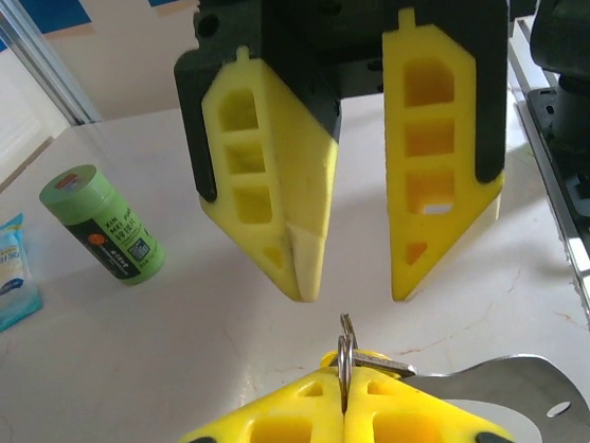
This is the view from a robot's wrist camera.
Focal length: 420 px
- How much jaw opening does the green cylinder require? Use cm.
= 5.0
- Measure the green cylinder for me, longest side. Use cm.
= 11.6
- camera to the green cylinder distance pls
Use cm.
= 34.4
